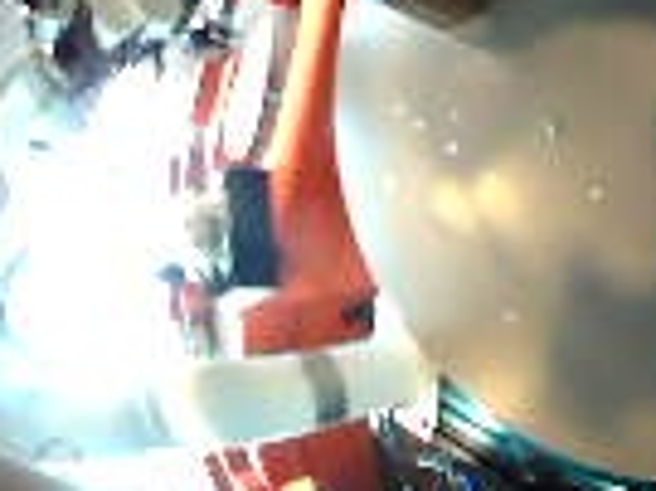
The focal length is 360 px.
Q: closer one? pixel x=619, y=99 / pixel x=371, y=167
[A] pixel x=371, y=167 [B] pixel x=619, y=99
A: B
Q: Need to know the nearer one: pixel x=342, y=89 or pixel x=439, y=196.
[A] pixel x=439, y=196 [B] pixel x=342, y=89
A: A
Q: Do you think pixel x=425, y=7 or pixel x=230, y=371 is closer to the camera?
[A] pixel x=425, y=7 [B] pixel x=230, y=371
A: A
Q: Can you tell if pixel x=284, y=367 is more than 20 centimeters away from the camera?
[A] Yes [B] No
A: A
